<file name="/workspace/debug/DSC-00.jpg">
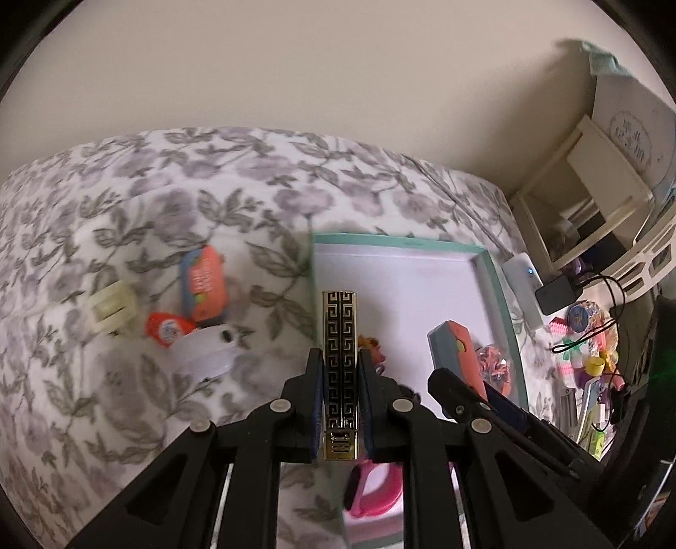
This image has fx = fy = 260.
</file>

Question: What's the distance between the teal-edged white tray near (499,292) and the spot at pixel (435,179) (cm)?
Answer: 20.6 centimeters

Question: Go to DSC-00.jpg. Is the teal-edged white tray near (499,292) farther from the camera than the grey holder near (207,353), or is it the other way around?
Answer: the teal-edged white tray

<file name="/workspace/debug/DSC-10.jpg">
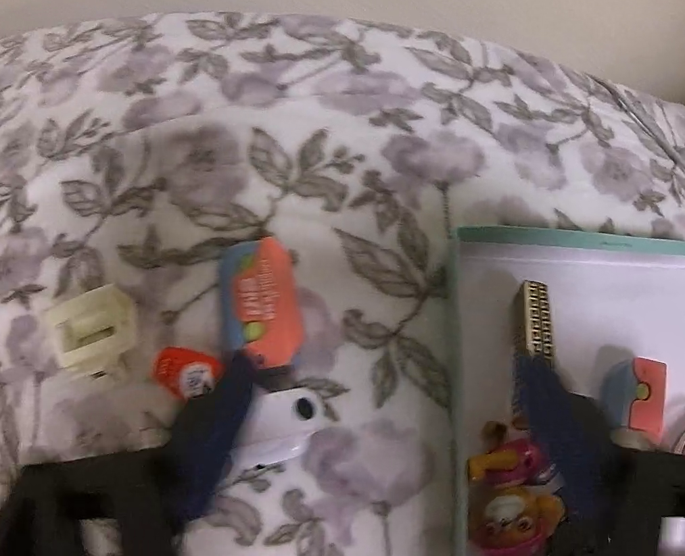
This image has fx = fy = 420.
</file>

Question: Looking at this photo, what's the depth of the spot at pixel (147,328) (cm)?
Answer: 21.7 centimeters

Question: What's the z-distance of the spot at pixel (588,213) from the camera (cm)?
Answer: 25.2 centimeters

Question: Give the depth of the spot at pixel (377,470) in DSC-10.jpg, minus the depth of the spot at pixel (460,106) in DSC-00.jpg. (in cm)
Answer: -12.3 centimeters

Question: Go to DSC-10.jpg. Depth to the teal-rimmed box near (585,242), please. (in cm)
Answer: 21.8 centimeters

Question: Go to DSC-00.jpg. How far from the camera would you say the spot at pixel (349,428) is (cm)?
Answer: 10.4 centimeters

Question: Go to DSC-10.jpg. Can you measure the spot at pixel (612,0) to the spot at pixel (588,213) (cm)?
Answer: 22.4 centimeters

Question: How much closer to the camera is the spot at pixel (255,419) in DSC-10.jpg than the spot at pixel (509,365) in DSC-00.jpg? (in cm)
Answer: 7.7 centimeters

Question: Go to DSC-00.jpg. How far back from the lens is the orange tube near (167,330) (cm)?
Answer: 17.4 centimeters

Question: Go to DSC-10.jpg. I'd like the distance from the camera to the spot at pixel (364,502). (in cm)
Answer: 18.6 centimeters

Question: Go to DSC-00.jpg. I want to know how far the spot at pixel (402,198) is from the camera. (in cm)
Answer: 32.7 centimeters

